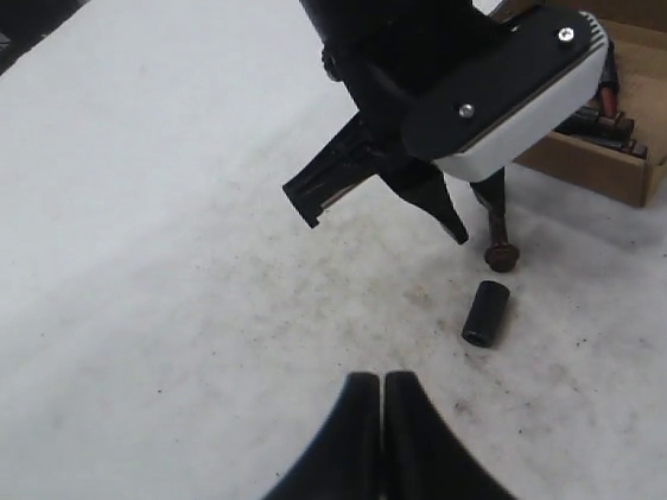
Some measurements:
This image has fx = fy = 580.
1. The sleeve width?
0.7 inches
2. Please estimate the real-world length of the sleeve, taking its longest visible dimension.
1.4 inches
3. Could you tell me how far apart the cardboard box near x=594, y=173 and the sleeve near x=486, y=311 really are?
4.2 inches
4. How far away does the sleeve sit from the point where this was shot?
12.6 inches
